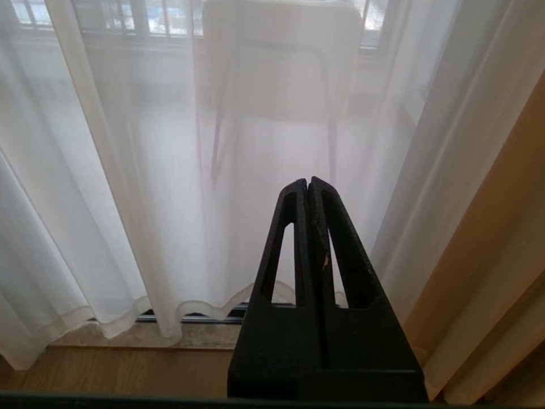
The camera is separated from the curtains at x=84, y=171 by 72.6cm.
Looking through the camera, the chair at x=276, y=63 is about 59.7cm away.
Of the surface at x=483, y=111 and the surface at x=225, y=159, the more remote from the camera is the surface at x=225, y=159.
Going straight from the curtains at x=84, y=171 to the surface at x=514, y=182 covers 78.4cm.
